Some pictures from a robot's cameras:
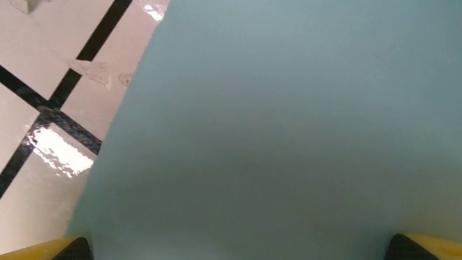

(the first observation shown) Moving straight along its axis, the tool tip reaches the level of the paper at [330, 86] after 1.5 centimeters.
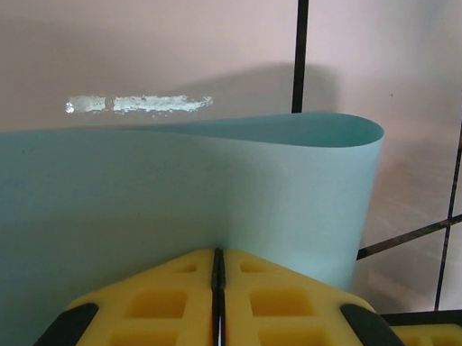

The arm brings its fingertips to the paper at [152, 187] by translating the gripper 1.5 centimeters to the left, 2.5 centimeters up and 0.1 centimeters back.
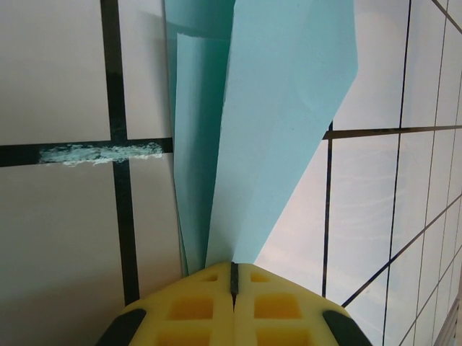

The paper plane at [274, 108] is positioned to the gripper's right.
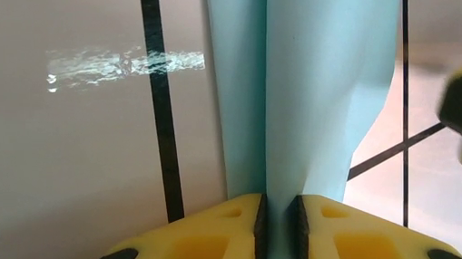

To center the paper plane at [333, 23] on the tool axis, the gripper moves 1.4 centimeters to the right and 4.2 centimeters up.
